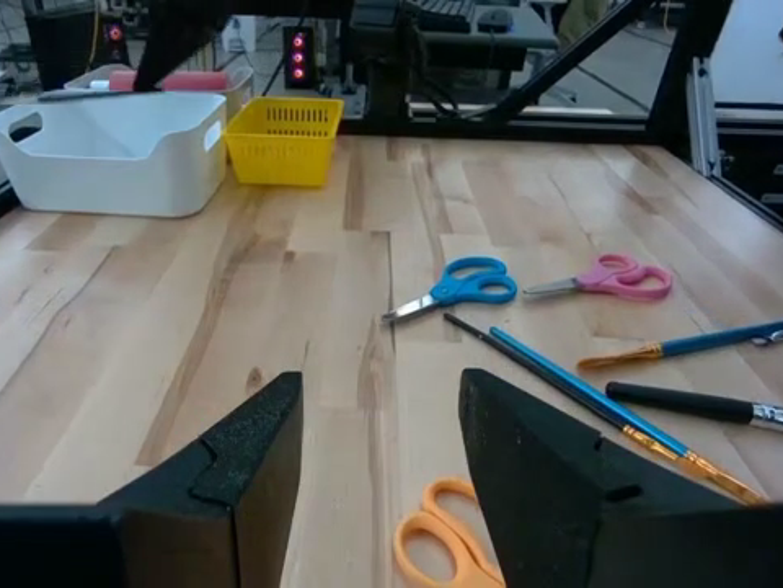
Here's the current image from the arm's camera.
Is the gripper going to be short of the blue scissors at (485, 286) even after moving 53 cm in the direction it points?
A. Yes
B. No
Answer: B.
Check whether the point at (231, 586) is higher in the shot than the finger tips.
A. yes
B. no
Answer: B.
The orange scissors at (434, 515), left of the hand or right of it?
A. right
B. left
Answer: A.
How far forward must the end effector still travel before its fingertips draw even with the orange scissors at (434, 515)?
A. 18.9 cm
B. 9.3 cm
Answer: B.
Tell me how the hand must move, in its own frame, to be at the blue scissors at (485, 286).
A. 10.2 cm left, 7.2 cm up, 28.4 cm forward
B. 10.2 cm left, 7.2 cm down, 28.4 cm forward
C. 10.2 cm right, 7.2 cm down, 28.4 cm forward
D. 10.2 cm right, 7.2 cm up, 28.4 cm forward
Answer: C.
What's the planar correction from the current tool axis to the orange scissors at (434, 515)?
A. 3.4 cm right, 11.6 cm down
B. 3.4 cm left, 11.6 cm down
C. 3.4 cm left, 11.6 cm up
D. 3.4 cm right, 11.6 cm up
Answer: A.
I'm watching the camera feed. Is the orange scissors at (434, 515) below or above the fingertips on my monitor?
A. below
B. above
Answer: A.
